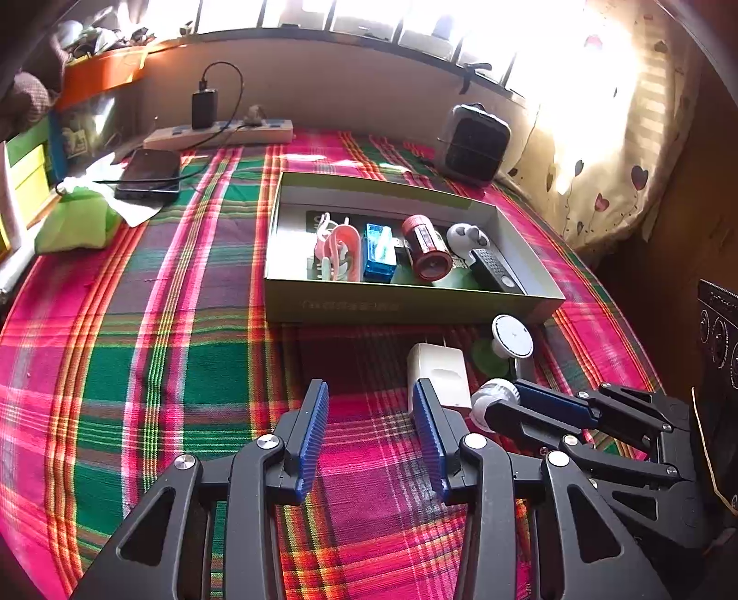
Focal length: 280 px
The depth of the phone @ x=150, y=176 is 21.6 cm.
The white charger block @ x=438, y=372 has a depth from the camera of 14.9 cm.
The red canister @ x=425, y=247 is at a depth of 20.4 cm.
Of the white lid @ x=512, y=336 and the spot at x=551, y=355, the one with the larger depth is the spot at x=551, y=355.
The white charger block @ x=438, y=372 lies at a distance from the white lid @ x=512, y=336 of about 5.9 cm.
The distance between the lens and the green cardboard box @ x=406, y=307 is 17.5 cm.
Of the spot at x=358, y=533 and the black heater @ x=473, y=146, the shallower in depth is the spot at x=358, y=533.
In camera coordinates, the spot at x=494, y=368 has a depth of 17.9 cm.
